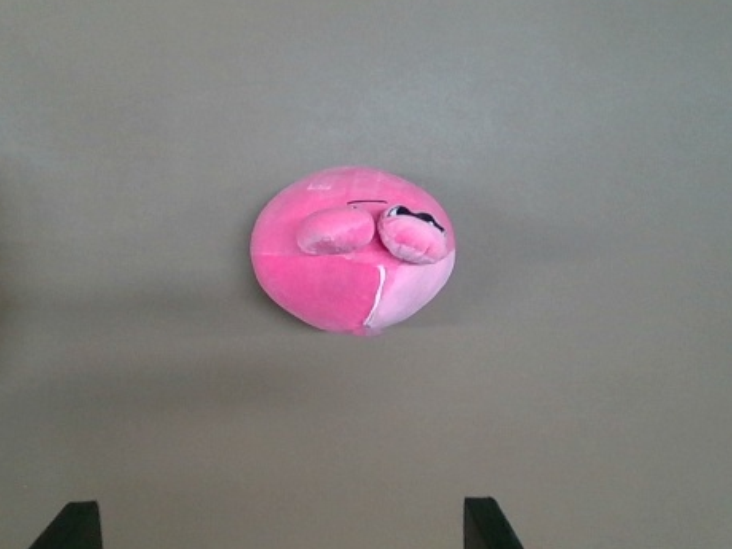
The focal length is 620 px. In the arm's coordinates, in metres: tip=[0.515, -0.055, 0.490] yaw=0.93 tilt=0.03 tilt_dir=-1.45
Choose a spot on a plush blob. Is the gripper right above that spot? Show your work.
Plush blob: pixel (354, 244)
Spot straight below the gripper: (317, 296)
Gap right in the image ≈ 0.030 m
Gap up in the image ≈ 0.049 m
Image right, in the arm's axes = (cos(yaw), sin(yaw)) = (cos(0.93), sin(0.93)) = (0.598, 0.802)
Image up, in the arm's axes = (-sin(yaw), cos(yaw)) = (-0.802, 0.598)
Move = gap right · image right + gap up · image up = 0.030 · (0.598, 0.802) + 0.049 · (-0.802, 0.598) = (-0.021, 0.053) m
Target = tip + move = (0.515, -0.055) + (-0.021, 0.053) = (0.494, -0.002) m
Length of the move = √((-0.021)² + 0.053²) = 0.057 m
Lined up (within 0.02 m)? 0.057 ≥ 0.02, so no
